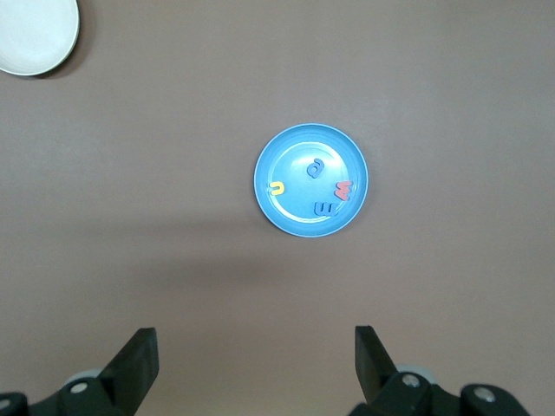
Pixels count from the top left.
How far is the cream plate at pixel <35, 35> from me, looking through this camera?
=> 22.9 inches
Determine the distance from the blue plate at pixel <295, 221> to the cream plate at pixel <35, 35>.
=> 22.1 inches
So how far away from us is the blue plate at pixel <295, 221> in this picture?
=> 23.7 inches
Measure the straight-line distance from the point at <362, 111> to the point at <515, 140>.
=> 10.8 inches
